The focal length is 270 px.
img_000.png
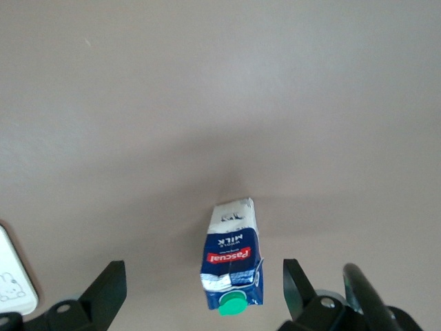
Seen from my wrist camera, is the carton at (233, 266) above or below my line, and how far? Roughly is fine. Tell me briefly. It's 6 cm down.
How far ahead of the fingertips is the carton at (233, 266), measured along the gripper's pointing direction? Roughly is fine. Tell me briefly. The carton at (233, 266): 10 cm.
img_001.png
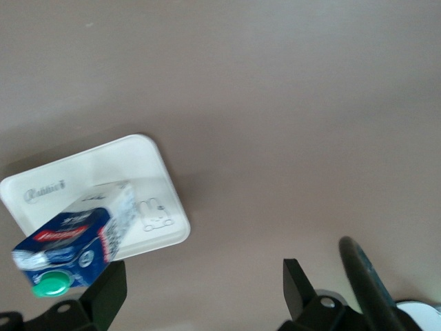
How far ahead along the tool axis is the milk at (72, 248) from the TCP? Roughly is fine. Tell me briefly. Around 12 cm to go.
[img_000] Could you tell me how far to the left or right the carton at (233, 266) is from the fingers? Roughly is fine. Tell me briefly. 2 cm to the right or so.
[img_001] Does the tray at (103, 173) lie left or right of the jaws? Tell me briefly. I'm going with left.
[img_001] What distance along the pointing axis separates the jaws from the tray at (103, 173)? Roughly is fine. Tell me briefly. About 30 cm.
